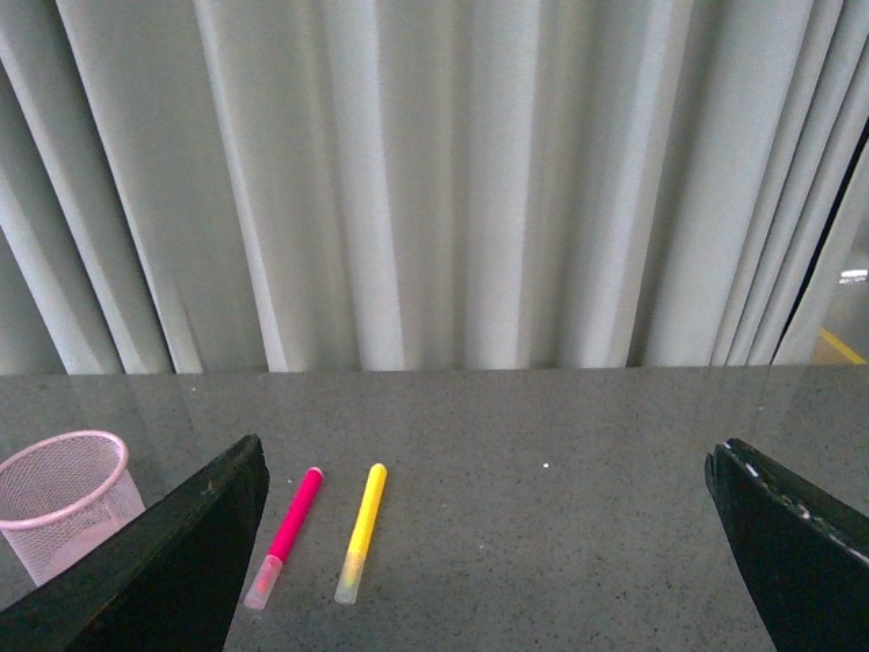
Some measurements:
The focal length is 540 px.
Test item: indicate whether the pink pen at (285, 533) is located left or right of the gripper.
Measured against the claw, the pink pen at (285, 533) lies left.
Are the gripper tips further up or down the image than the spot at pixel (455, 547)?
In the image, the gripper tips appear further up.
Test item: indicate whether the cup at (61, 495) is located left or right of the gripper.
Measured against the claw, the cup at (61, 495) lies left.
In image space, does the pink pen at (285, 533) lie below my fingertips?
Yes.
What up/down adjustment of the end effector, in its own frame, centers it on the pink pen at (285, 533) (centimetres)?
In the tool frame, the up-or-down offset from the tool line to the pink pen at (285, 533) is 28.6 centimetres down.
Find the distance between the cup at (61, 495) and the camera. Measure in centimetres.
The cup at (61, 495) appears at a camera distance of 40.6 centimetres.
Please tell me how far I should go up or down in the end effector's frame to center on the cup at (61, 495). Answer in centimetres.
For the arm to point straight at the cup at (61, 495), its up/down shift in gripper coordinates is 24.1 centimetres down.
